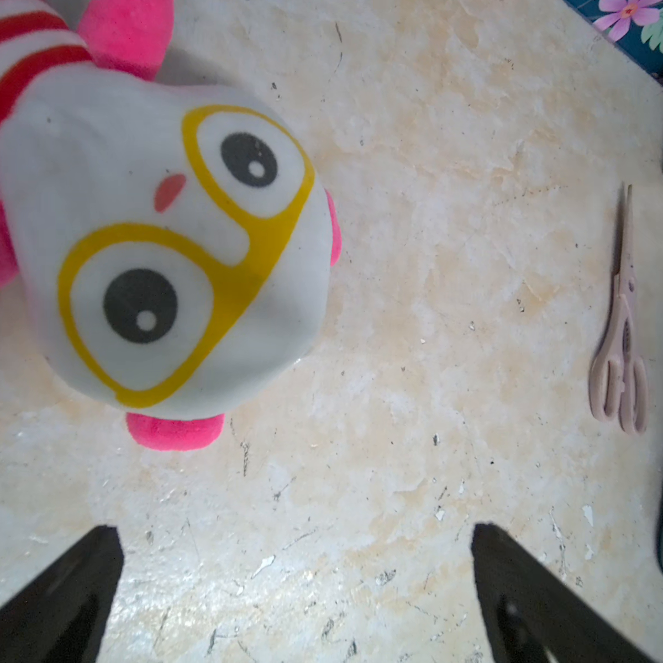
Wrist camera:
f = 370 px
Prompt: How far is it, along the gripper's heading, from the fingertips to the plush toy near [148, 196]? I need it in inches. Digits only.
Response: 1.9

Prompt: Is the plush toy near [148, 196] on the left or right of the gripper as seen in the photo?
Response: left

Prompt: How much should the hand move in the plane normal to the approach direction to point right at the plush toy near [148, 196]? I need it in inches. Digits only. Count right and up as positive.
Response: [-1.7, 2.9]

